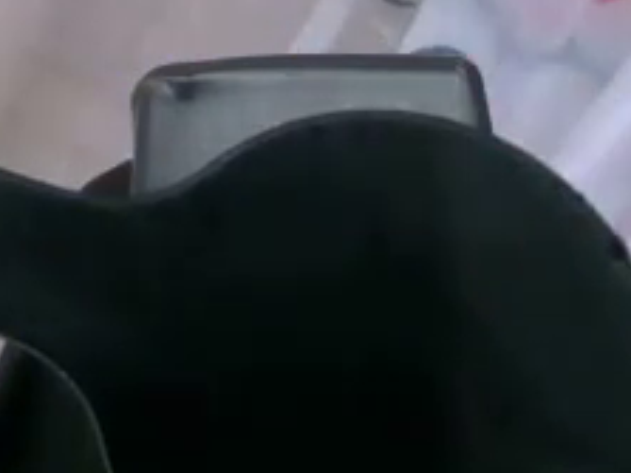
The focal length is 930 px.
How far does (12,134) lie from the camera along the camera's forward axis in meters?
0.23

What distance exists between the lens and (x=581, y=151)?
7.59 inches

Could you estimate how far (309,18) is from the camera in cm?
25.2

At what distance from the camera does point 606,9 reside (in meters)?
0.23

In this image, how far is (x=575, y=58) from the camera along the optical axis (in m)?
0.23

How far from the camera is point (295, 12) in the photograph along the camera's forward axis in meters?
0.25

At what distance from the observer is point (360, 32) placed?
0.25 metres
